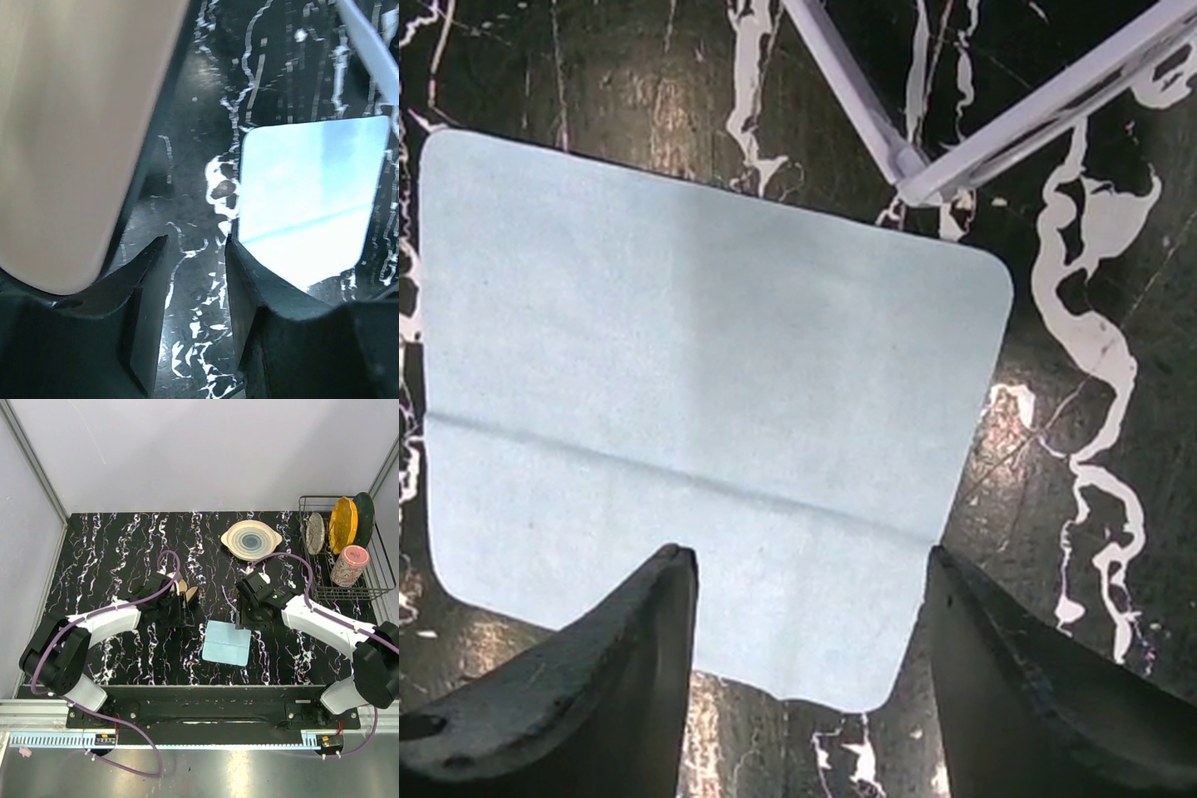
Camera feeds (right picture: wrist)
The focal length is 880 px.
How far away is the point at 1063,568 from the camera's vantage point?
0.21 m

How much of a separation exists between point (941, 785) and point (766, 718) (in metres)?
0.06

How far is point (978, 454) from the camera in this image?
0.684ft

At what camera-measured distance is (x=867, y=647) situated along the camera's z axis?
23.5 cm

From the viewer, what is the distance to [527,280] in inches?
8.50

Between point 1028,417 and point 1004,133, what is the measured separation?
80 mm

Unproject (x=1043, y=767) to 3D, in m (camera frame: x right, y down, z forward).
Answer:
(0.022, 0.033, 0.075)

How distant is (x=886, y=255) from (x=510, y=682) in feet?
0.43

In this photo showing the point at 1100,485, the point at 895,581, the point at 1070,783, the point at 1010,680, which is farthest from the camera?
the point at 895,581

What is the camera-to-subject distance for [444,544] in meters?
0.25

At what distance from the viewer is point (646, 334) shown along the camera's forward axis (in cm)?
21.5

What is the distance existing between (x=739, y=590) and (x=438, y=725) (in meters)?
0.16

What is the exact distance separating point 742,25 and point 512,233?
0.240 ft

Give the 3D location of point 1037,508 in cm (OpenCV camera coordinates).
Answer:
(5.8, 2.7, 21.0)

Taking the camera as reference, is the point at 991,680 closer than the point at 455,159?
Yes

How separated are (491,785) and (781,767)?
0.22m

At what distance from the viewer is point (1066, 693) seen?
0.08 metres

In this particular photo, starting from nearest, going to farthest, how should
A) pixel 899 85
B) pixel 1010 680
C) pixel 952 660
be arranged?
pixel 1010 680 → pixel 952 660 → pixel 899 85

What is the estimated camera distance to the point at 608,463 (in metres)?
0.23

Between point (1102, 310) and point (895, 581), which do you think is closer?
point (1102, 310)

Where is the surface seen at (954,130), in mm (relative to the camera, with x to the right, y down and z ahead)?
(32, -55, 183)

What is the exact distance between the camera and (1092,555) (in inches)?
8.35

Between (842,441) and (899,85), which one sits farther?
(842,441)
